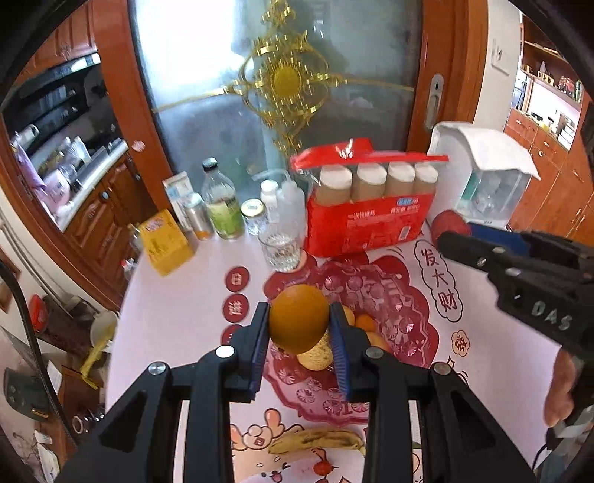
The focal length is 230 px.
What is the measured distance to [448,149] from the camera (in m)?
0.364

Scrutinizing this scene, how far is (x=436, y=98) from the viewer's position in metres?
0.364

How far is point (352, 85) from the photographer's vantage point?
370 mm

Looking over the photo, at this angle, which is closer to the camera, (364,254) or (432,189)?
(432,189)

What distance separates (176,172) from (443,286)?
2.229 ft

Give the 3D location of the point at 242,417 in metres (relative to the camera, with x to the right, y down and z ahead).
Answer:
(-0.085, 0.267, 0.290)

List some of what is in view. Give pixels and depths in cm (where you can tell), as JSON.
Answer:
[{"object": "orange", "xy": [299, 320], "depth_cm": 10.4}, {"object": "pink glass bowl", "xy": [386, 297]}, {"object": "red carton", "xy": [366, 223], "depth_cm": 40.4}, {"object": "banana", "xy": [316, 440], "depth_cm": 24.1}]

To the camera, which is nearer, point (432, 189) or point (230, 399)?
point (230, 399)

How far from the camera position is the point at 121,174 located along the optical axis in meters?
1.151

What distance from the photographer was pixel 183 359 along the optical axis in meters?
0.351

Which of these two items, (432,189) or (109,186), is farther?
(109,186)

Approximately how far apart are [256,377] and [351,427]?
31.8 cm

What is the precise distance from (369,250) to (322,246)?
120 millimetres

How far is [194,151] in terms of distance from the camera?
1.508 ft

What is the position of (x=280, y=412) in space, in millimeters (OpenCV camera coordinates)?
(-23, 254, 296)

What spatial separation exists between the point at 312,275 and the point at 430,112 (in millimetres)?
469

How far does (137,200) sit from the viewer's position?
135.2cm

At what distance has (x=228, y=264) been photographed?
484mm
